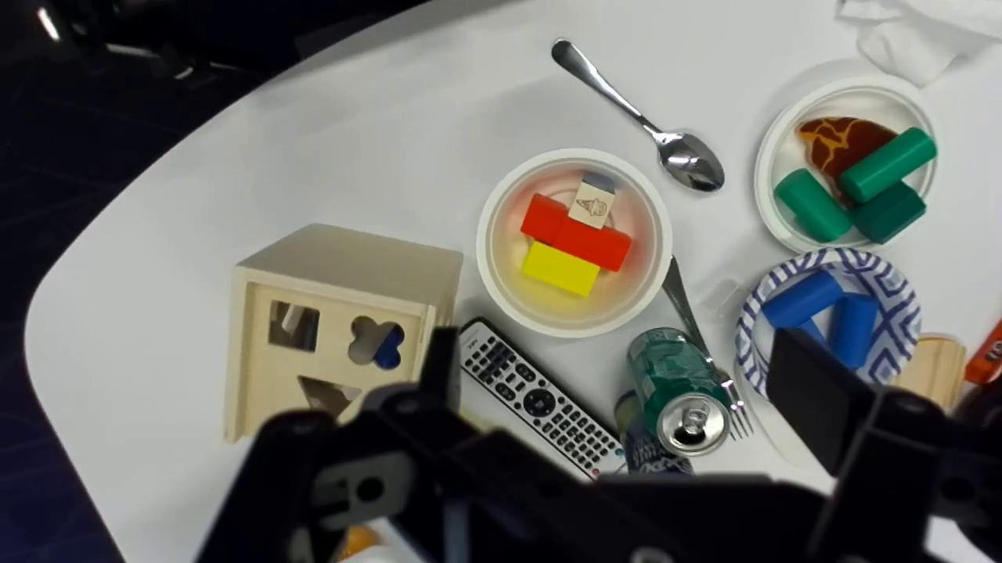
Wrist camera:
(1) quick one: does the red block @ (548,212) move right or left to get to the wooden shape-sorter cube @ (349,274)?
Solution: Left
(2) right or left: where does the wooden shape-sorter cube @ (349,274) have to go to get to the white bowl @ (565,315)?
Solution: Right
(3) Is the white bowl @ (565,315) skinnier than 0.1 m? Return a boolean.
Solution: False
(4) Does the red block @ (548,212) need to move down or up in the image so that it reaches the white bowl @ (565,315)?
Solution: Down
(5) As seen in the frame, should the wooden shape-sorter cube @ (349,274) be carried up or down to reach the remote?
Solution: Down
